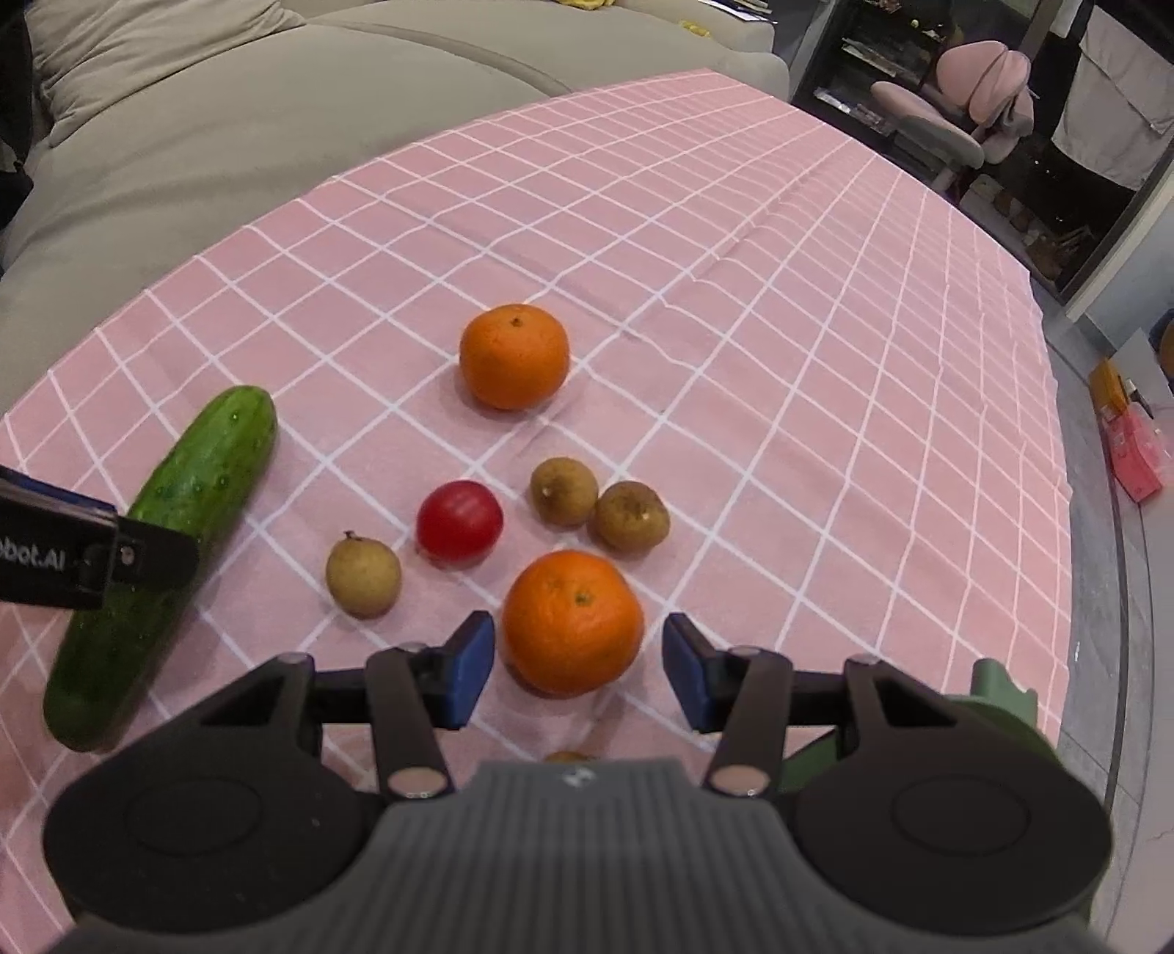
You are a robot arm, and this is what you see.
Operator: In a horizontally flipped copy of this photo, which side of the red tomato at <461, 522> would the cucumber be on: right or left?
Robot: right
Operator: In a copy of this image mirrored left-to-right, is the cucumber to the right or left of the red tomato at <461, 522>?
Robot: right
